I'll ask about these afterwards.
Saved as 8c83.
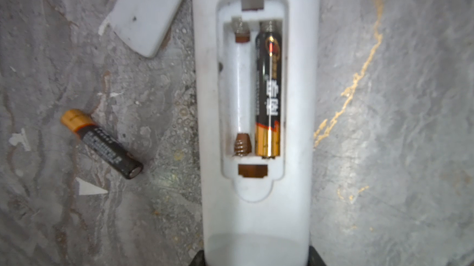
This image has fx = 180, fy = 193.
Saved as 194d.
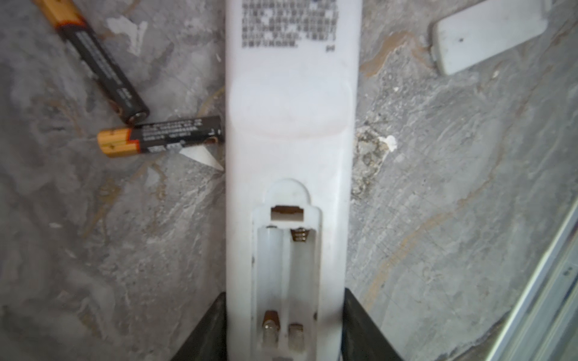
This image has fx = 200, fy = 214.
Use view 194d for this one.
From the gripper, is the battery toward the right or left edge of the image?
left

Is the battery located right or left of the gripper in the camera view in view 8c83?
left

